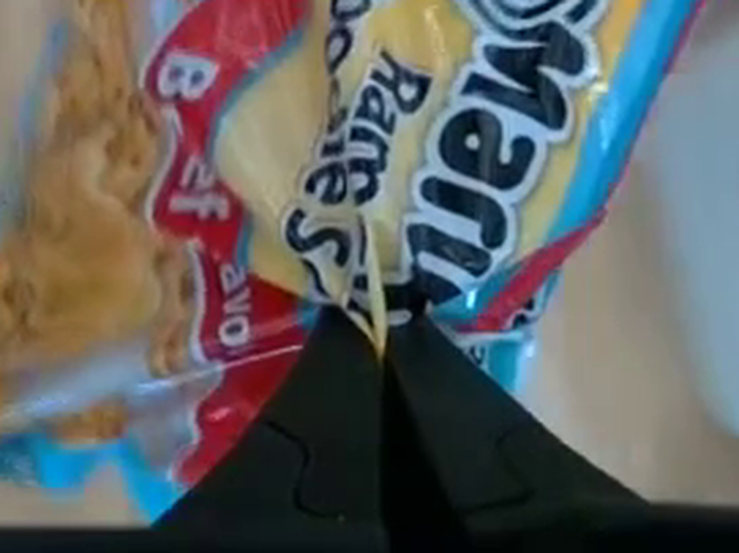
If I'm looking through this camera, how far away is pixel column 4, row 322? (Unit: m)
about 0.135 meters

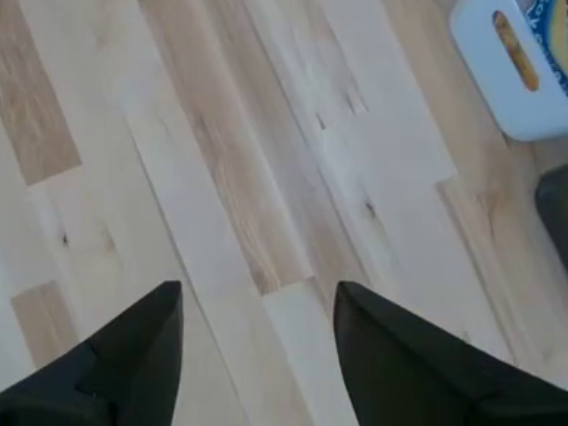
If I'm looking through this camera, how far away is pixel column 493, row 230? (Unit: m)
about 0.389 meters

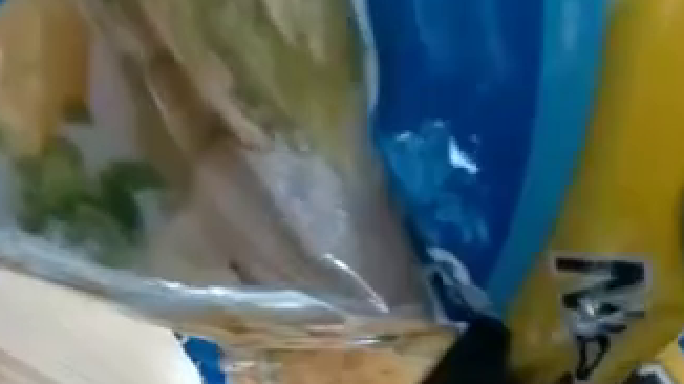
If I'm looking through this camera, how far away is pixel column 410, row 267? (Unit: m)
about 0.092 meters

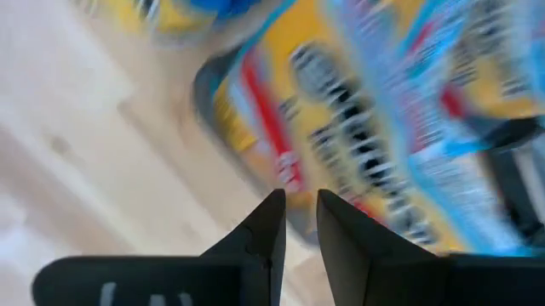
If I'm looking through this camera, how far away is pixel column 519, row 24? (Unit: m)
about 0.135 meters

